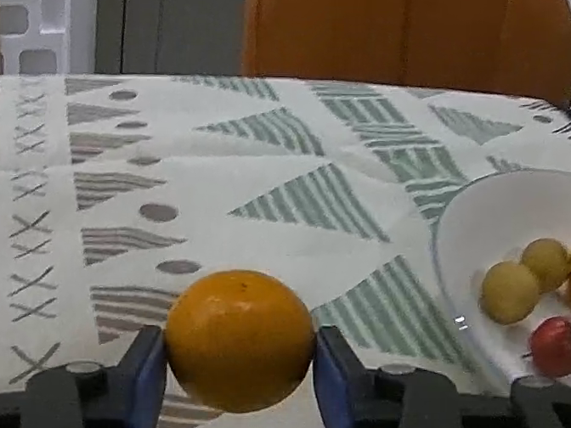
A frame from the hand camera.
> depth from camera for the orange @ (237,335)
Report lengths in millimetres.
130 millimetres
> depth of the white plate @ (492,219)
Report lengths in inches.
11.4 inches
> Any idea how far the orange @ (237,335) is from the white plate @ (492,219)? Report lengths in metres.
0.201 metres
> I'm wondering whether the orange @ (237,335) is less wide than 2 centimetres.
no
